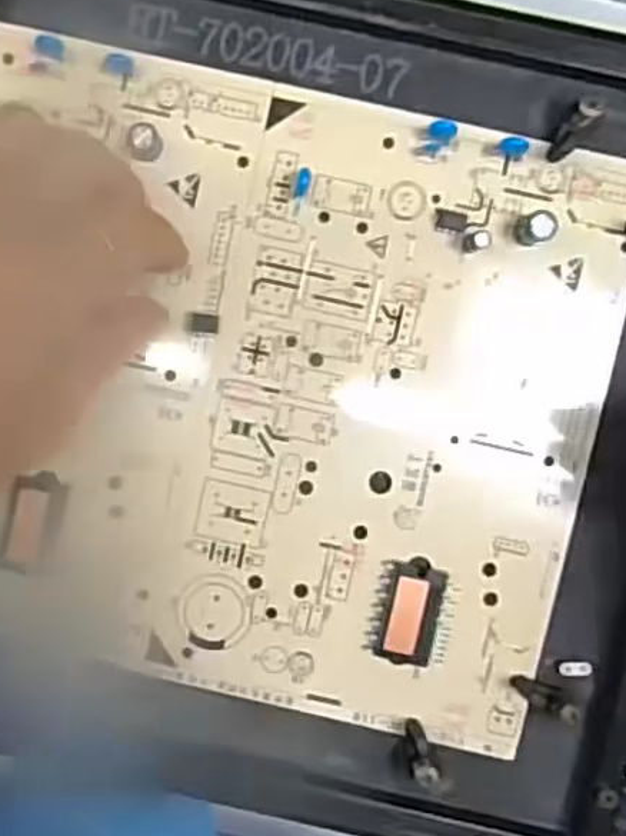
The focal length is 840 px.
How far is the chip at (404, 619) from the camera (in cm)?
28.7
